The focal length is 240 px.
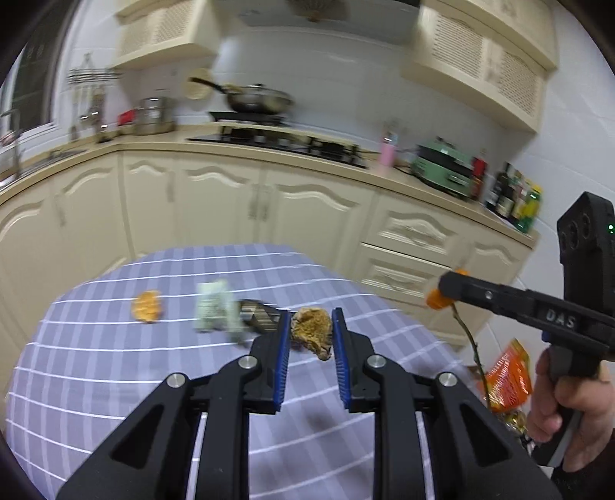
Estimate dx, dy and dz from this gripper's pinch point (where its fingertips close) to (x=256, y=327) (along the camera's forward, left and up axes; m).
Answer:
(0.109, 0.055, -0.040)

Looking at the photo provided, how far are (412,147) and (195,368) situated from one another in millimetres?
1372

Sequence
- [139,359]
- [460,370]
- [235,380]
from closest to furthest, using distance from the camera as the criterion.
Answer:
[235,380]
[139,359]
[460,370]

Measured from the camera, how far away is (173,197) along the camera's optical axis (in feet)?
2.941

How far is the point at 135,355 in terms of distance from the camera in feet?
0.572

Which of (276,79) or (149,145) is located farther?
(276,79)

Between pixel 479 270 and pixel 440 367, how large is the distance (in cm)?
85.1

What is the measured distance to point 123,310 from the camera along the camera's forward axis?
0.212 metres

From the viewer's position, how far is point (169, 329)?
8.43 inches

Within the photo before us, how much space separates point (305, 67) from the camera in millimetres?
1000

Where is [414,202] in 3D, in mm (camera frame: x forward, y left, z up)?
(761, -370, 194)

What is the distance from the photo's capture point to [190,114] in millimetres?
1198

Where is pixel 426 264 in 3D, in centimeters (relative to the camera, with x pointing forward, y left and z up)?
(87.5, -47.2, -2.9)

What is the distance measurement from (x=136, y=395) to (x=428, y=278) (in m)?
1.007

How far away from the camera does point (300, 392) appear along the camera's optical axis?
0.191 m

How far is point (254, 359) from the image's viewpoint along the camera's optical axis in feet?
0.259

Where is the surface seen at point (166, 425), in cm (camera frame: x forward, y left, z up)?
(4.3, 3.9, -4.6)

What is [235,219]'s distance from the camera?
91.0 cm

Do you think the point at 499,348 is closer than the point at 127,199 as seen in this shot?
Yes

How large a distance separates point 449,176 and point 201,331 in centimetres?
96.4

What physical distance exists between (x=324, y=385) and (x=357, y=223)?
70.1 centimetres

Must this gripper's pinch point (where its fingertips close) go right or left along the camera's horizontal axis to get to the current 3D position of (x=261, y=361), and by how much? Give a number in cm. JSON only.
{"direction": "left", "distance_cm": 1.8}

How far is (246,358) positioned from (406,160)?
1.355m

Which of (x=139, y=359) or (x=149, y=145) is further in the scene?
(x=149, y=145)

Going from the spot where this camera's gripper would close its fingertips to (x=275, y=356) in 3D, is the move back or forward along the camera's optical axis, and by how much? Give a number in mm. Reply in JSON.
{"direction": "back", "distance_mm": 47}

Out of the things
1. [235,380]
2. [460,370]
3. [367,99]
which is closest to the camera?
[235,380]

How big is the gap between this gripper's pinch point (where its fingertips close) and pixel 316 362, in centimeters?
11.7
